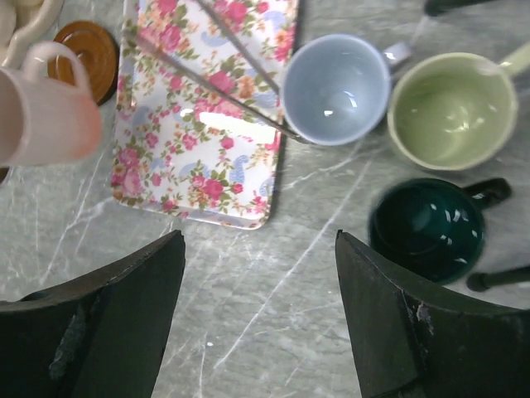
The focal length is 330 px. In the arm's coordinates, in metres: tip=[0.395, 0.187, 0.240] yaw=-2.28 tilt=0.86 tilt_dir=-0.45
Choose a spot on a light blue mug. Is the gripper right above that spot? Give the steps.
Light blue mug: at (335, 88)
Going straight down, the gripper lands at: (324, 204)
Error right in the picture ≈ 0.015 m
Error up in the picture ≈ 0.118 m
Picture right, in the arm's axes = (cos(yaw), sin(yaw)) = (cos(-2.28), sin(-2.28)) = (-0.651, -0.759)
Picture up, in the arm's axes = (-sin(yaw), cos(yaw)) = (0.759, -0.651)
Move = error right * picture right + error up * picture up = 0.015 * (-0.651, -0.759) + 0.118 * (0.759, -0.651) = (0.080, -0.088) m
Target = tip + move = (0.395, 0.187) + (0.080, -0.088) = (0.475, 0.099) m
Distance to move = sqrt(0.080^2 + (-0.088)^2) = 0.119 m
Lined up (within 0.02 m)? 0.119 >= 0.02, so no
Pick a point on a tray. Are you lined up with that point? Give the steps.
Tray: at (207, 108)
Going straight down, the gripper lands at: (324, 204)
Error right in the picture ≈ -0.137 m
Error up in the picture ≈ 0.112 m
Picture right, in the arm's axes = (cos(yaw), sin(yaw)) = (cos(-2.28), sin(-2.28)) = (-0.651, -0.759)
Picture up, in the arm's axes = (-sin(yaw), cos(yaw)) = (0.759, -0.651)
Move = error right * picture right + error up * picture up = -0.137 * (-0.651, -0.759) + 0.112 * (0.759, -0.651) = (0.174, 0.031) m
Target = tip + move = (0.395, 0.187) + (0.174, 0.031) = (0.569, 0.218) m
Distance to move = sqrt(0.174^2 + 0.031^2) = 0.177 m
Lined up (within 0.02 m)? 0.177 >= 0.02, so no
